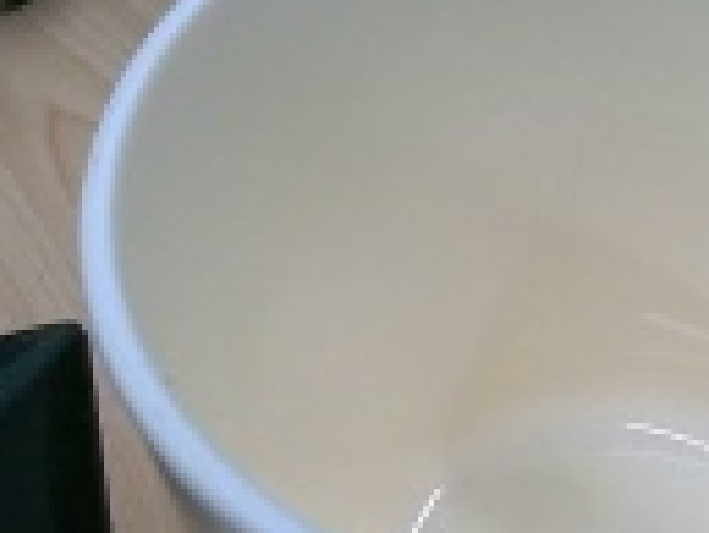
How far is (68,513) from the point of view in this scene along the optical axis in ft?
0.291

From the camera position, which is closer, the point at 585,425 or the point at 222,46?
the point at 222,46

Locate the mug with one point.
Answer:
[645,239]

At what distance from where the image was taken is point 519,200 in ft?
0.405

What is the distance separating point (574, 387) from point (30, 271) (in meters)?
0.108

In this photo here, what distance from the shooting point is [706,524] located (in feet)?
0.446

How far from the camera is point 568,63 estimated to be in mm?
112

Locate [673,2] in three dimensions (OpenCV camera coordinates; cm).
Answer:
(2.9, -2.4, 10.7)

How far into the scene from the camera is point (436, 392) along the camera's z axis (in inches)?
5.38

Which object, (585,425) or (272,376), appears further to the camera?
(585,425)

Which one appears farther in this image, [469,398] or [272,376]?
[469,398]

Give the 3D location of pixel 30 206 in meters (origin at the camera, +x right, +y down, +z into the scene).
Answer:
(-0.057, -0.010, 0.225)

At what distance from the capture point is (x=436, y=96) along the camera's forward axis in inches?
4.35

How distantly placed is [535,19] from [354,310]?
0.033m

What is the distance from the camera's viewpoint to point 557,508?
14.1cm

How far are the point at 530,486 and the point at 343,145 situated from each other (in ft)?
0.187

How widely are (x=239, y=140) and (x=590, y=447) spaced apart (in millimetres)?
69

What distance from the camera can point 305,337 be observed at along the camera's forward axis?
0.113 m
